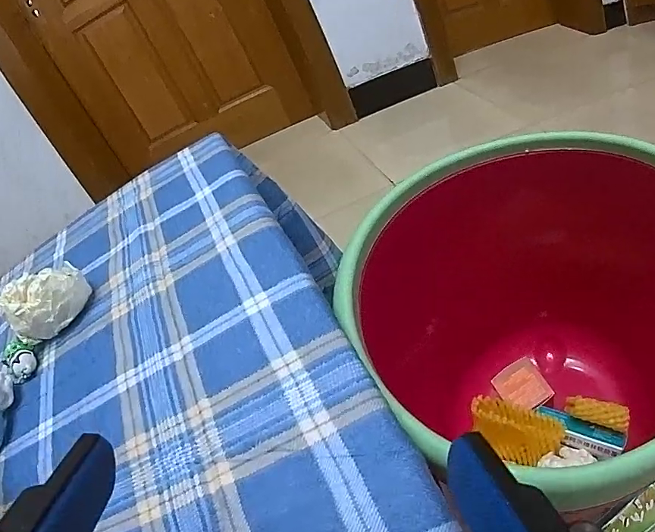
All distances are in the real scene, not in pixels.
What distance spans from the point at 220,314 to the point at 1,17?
1.545 metres

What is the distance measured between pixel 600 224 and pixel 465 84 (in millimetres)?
1505

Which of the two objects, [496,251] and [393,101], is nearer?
[496,251]

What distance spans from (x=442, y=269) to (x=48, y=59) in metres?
1.655

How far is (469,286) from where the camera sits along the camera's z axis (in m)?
0.375

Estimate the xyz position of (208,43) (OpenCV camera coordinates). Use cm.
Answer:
(-41.7, -83.2, 154.3)

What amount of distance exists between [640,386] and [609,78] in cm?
152.4

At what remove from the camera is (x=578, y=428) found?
33.0 cm

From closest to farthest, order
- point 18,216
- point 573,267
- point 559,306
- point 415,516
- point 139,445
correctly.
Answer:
point 415,516
point 139,445
point 573,267
point 559,306
point 18,216

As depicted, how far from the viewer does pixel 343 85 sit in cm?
156.1

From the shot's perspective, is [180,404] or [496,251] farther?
[496,251]

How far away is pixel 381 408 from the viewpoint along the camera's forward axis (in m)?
0.178

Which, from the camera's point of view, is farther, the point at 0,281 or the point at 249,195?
the point at 0,281

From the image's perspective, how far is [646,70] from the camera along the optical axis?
1.364 meters

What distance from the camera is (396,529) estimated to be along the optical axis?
0.456 ft

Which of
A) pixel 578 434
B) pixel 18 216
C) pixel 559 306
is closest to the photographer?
pixel 578 434

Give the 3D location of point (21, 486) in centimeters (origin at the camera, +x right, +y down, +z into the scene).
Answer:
(-17.5, 12.5, 20.3)

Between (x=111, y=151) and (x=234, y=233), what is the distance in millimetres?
1617

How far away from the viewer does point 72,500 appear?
7.5 centimetres

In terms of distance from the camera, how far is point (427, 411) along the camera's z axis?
1.192 ft

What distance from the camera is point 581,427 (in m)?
0.329

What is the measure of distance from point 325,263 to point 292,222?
0.068 m

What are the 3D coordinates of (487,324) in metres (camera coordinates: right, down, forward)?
(0.148, 0.051, 0.408)
